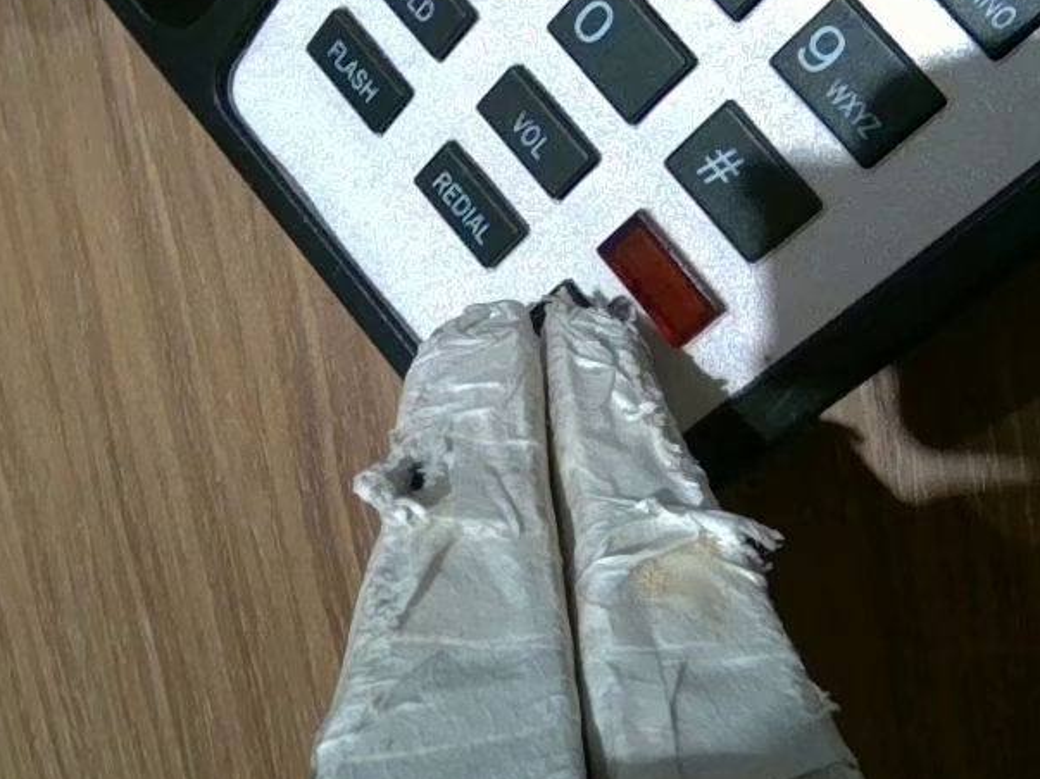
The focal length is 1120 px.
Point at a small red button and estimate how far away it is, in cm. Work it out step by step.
Position in the image: (659, 278)
Endpoints: (619, 229), (701, 333)
Size in the image = sqrt((701 - 619)**2 + (333 - 229)**2) = 132 px
Actual size ~ 1.4 cm
Depth = focal length * actual size / size in the image = 1120 * 1.4 / 132 = 11.9 cm
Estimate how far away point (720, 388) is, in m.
0.119
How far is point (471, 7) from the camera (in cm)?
12.1
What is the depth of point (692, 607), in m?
0.081
